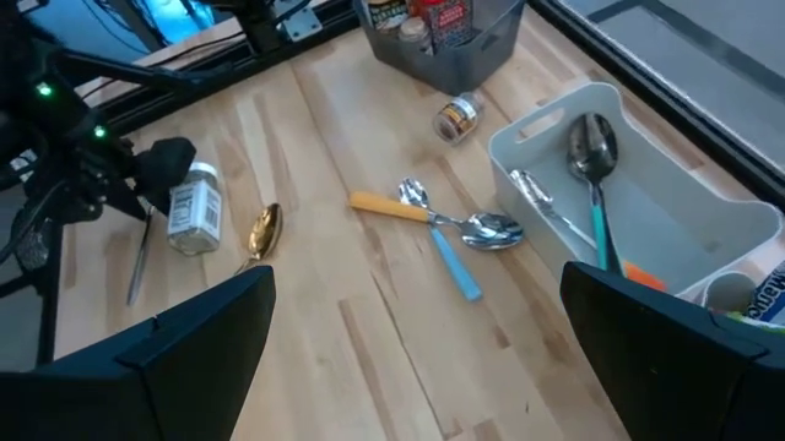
**Question:** Sanity check: how long is the small jar @ (194, 210) really, in cm?
**Answer:** 11.4

**Question:** which of the spoon @ (412, 194) and the blue handle @ (464, 281) does the camera see from farther away
**Answer:** spoon

**Question:** what's the real distance the blue handle @ (464, 281) to the yellow handle @ (366, 201)
In cm, please.
**Answer:** 14.2

**Question:** Give me the range from the camera to the small jar @ (194, 210). In cm, please.
**Answer:** 45.2

